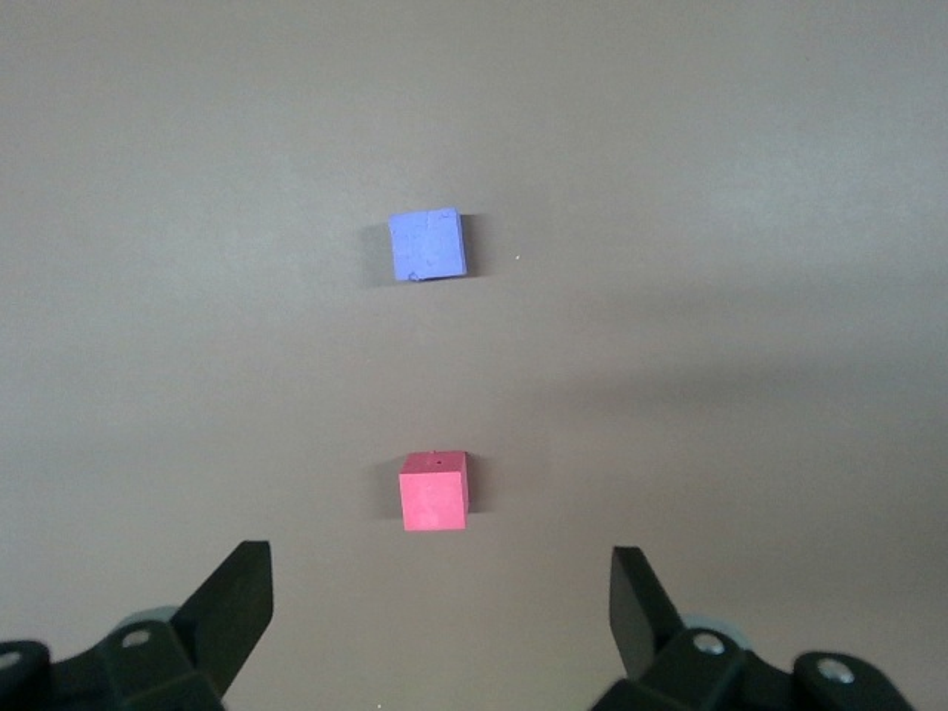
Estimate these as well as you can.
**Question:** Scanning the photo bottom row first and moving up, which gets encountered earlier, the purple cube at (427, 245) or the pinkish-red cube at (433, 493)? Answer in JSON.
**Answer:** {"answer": "the pinkish-red cube"}

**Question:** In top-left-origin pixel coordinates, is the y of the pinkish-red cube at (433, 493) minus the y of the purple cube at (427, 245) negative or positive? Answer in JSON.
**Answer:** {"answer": "positive"}

